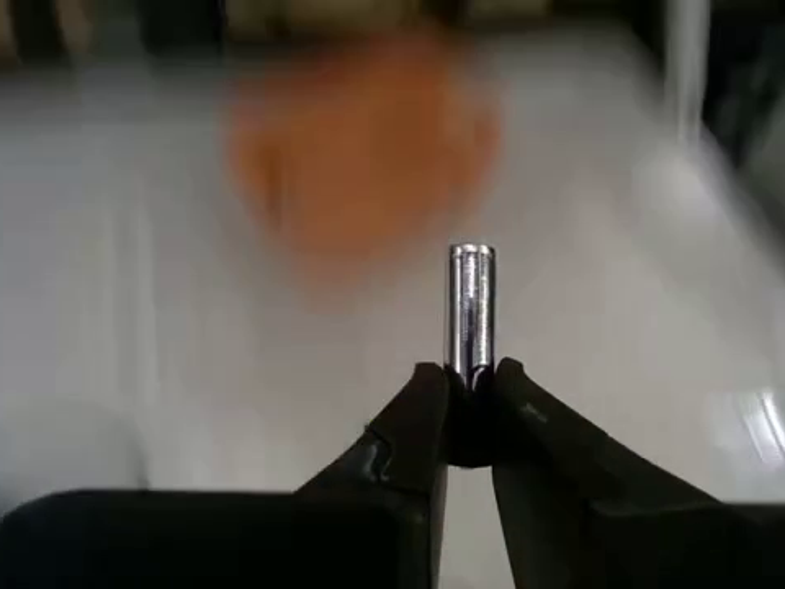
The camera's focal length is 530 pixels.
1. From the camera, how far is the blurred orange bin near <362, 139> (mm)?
350 mm
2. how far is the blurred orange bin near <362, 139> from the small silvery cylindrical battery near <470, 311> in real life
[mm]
276 mm
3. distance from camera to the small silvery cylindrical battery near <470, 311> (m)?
0.100 m
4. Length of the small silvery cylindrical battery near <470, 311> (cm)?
2.7 cm
